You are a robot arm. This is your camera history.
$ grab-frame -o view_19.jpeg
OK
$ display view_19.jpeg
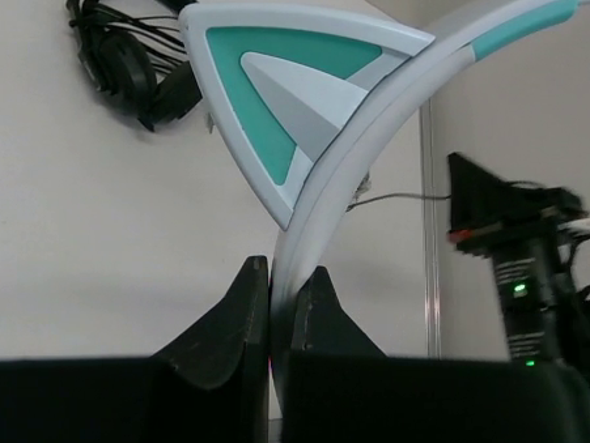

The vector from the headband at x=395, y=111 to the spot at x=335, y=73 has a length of 1.6 cm.
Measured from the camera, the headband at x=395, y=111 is 11.3 cm away.
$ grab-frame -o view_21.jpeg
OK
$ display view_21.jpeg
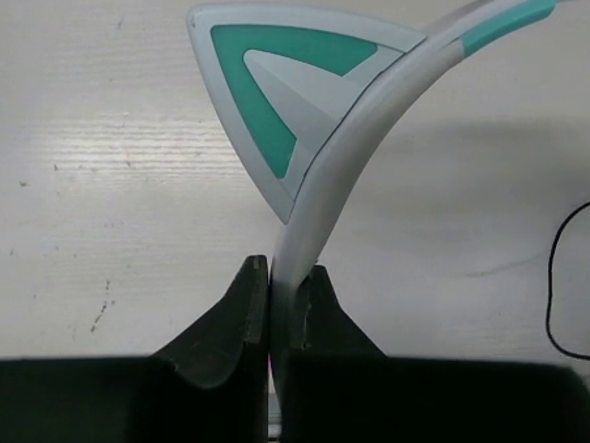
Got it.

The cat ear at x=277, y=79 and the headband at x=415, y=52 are 3.2 cm apart.
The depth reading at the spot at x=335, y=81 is 11.8 cm.
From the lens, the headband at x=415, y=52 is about 11.5 cm away.
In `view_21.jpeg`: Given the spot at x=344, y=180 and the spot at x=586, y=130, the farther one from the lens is the spot at x=586, y=130.
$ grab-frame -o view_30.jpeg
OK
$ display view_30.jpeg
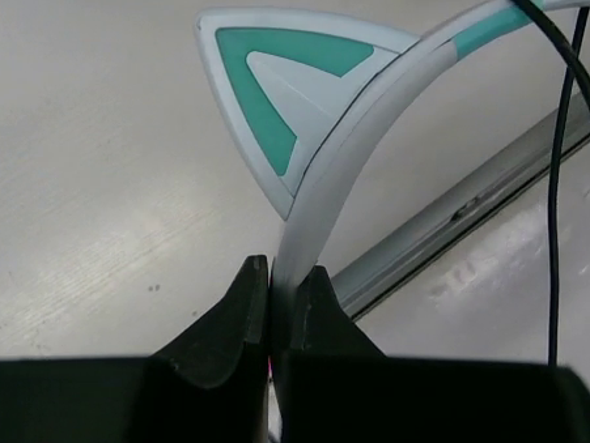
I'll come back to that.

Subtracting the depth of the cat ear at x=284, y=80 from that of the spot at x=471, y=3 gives 35.3 cm.
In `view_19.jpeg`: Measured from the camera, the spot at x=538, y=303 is 38.7 cm away.
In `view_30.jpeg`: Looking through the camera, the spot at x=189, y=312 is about 44.1 cm away.
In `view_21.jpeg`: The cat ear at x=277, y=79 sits 11.9 cm from the camera.
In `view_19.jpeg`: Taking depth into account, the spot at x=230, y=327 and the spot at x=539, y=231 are 36.0 cm apart.
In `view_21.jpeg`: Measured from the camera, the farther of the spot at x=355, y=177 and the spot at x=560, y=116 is the spot at x=560, y=116.
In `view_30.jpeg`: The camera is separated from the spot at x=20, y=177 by 42.6 cm.
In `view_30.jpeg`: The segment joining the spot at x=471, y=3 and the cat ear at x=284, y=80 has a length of 42.8 cm.
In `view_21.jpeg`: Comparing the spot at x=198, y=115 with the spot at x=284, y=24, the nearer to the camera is the spot at x=284, y=24.
